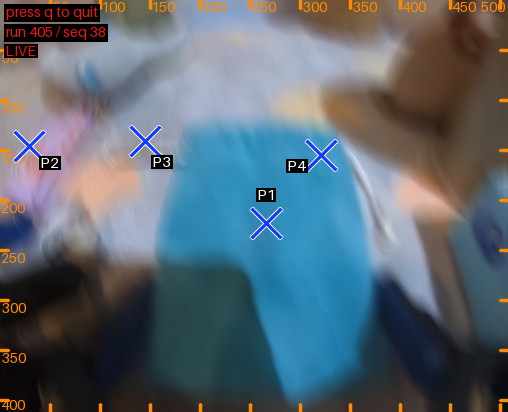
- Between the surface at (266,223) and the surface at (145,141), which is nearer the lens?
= surface at (266,223)
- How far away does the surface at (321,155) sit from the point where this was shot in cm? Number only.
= 13.9
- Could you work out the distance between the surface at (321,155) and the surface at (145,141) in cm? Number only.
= 10.6
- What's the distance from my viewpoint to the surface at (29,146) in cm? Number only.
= 14.8
